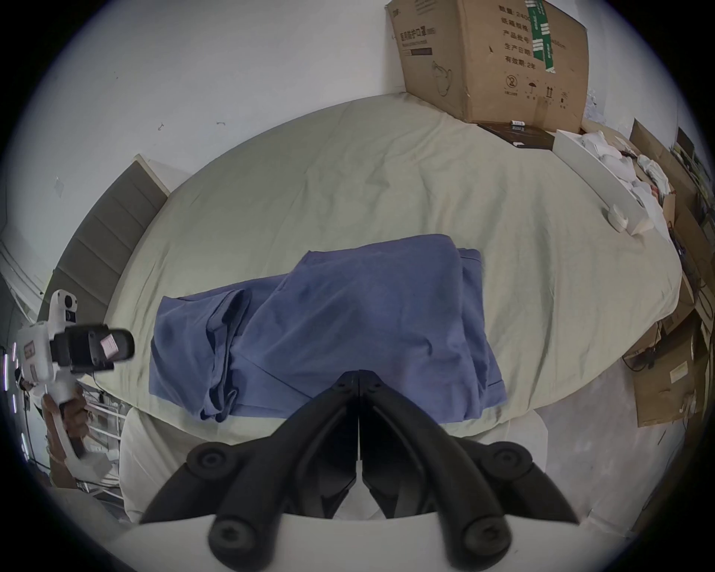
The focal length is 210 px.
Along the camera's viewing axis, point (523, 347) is 6 in out.
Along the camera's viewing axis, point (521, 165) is 11 in out.
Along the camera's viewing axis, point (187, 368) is 7 in out.
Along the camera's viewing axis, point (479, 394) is 5 in out.
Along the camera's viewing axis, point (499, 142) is 13 in out.
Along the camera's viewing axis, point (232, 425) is 7 in out.
